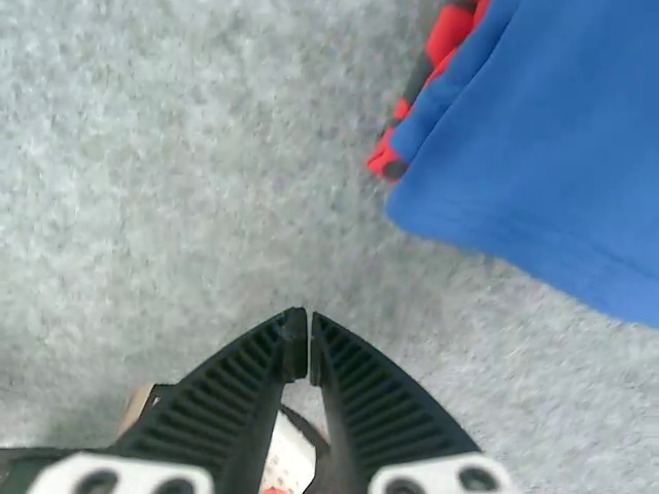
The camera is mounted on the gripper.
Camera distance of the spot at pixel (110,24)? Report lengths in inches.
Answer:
7.0
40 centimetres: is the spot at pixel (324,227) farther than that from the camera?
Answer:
no
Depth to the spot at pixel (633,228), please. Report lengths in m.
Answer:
0.160
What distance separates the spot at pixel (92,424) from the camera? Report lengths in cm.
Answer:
27.4
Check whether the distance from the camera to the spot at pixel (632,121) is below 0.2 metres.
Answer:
yes
